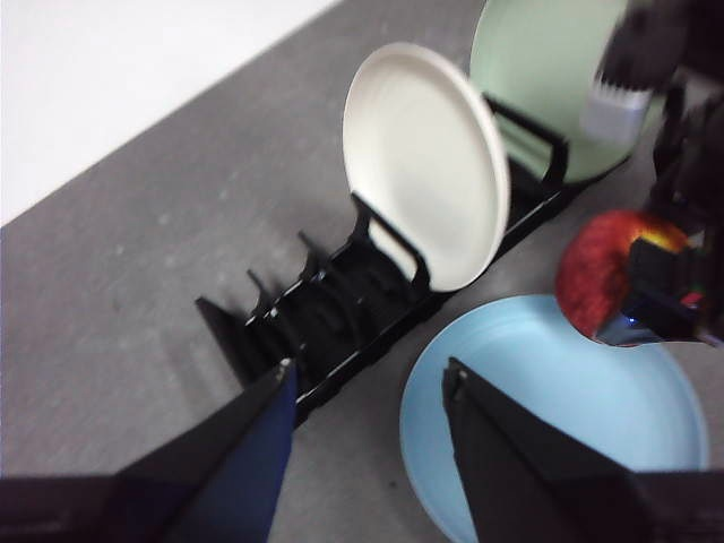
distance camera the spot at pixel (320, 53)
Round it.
0.77 m
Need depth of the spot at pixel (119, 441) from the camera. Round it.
0.49 m
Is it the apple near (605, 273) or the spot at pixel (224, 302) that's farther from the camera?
the spot at pixel (224, 302)
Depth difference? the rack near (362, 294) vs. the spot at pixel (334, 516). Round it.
0.09 m
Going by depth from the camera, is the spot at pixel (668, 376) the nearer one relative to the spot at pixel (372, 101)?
yes
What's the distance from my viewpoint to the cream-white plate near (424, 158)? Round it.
0.44 m
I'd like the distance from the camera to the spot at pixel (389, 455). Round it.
0.41 m
